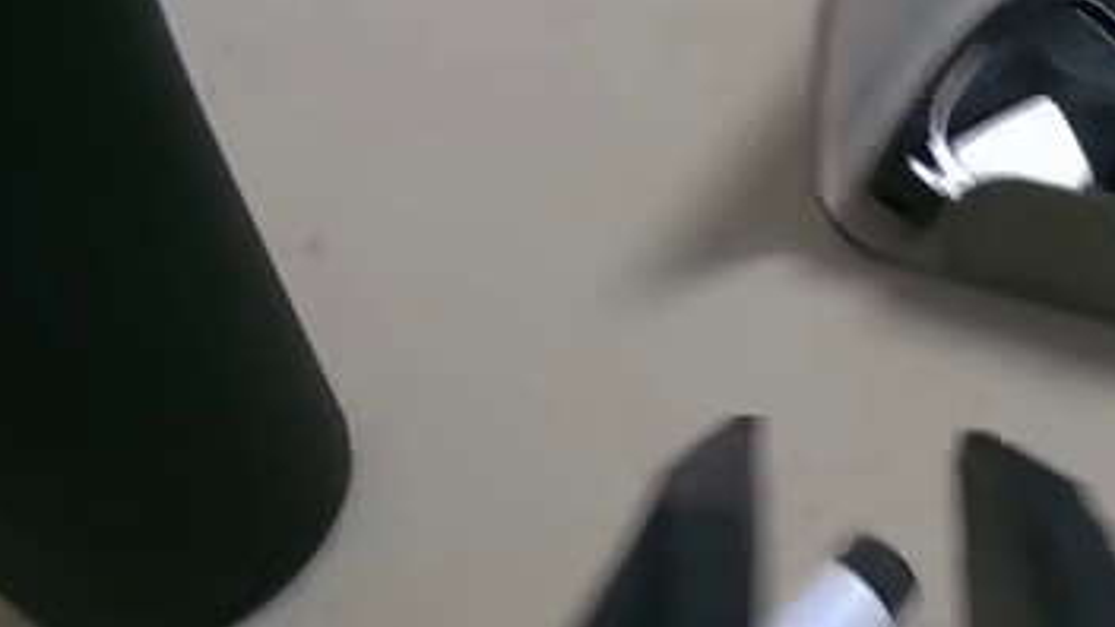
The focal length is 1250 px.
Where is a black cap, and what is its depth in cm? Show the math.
Pixel: (869, 558)
Edges: (853, 540), (909, 599)
Span in the image = √((909 − 853)² + (599 − 540)²) = 81 px
Physical span ≈ 1.3 cm
Distance = focal length × physical span ÷ span in the image = 1250 × 1.3 ÷ 81 = 20.1 cm
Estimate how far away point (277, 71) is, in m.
0.317
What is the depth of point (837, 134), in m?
0.242
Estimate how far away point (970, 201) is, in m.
0.230
